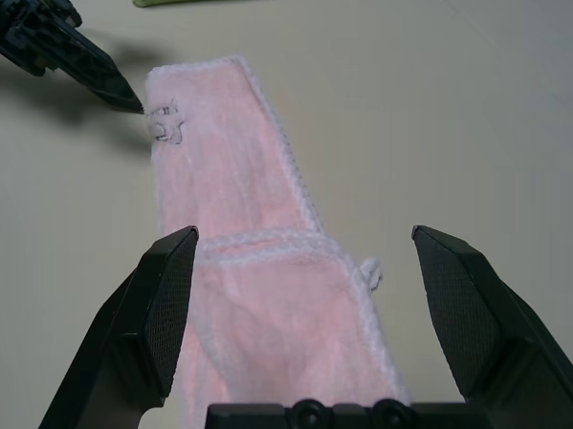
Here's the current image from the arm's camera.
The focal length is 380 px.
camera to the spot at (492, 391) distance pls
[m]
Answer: 0.084m or so.
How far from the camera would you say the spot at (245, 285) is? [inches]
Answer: 10.1in from the camera.
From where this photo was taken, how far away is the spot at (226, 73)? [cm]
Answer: Close to 35.7cm.
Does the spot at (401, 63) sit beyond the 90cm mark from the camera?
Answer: No
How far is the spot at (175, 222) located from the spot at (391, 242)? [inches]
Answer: Estimated: 6.4in.
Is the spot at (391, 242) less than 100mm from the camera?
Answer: No
